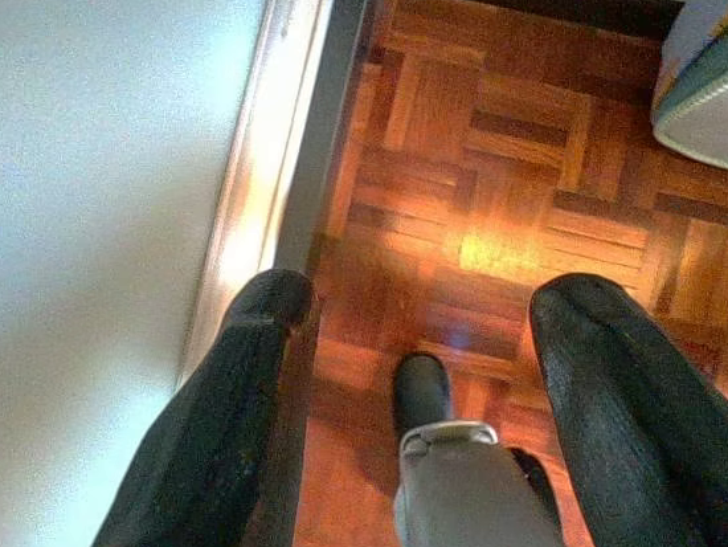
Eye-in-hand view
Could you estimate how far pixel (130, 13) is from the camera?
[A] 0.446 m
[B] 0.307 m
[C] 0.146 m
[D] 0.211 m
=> B
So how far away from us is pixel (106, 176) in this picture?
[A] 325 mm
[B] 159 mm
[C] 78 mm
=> A
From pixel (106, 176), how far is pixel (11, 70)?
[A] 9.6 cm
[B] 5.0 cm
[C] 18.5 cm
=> A
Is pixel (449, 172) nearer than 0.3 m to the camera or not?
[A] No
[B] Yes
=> A
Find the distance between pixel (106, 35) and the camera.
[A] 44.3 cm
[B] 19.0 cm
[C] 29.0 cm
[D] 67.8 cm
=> C
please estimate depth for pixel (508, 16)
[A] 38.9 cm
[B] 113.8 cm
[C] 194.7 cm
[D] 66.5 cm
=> D
